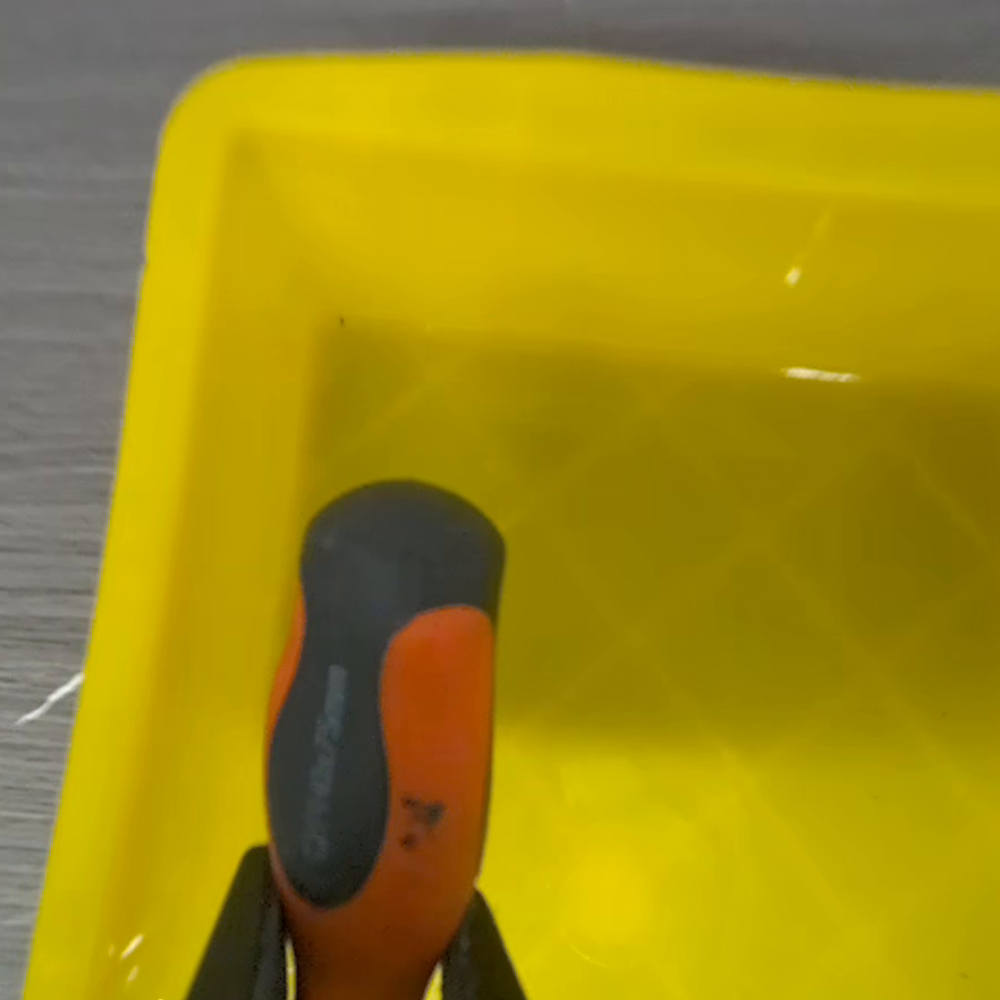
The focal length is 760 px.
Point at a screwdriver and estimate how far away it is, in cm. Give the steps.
Pixel: (356, 829)
Edges: (267, 815), (484, 829)
Size in pixels = sqrt((484 - 267)^2 + (829 - 815)^2) = 217 px
True size: about 2.0 cm
Depth = focal length * true size / size in pixels = 760 * 2.0 / 217 = 7.0 cm
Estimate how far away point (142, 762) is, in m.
0.096
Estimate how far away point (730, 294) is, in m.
0.136
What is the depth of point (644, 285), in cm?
13.6
